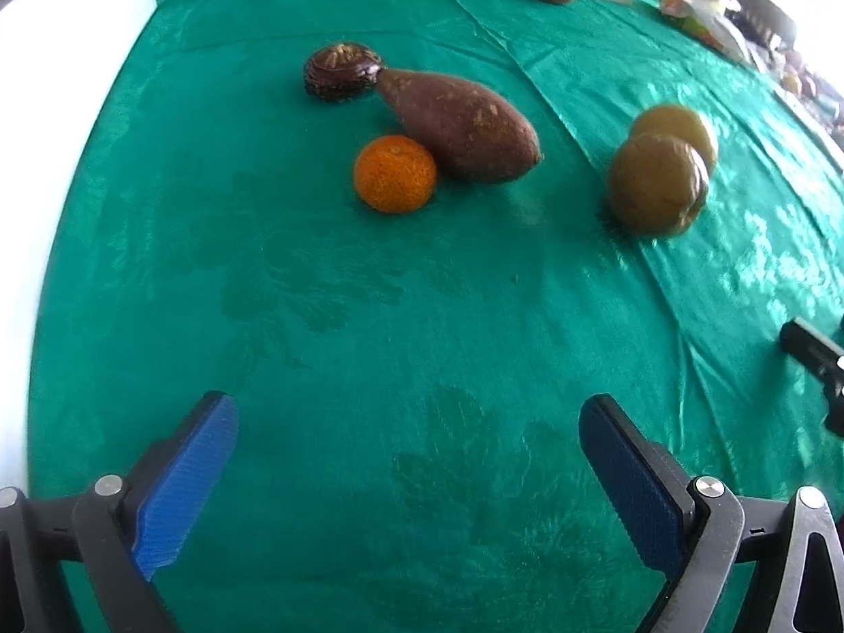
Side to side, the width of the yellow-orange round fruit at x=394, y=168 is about 3.1 centimeters.
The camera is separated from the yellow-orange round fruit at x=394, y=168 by 14.9 centimeters.
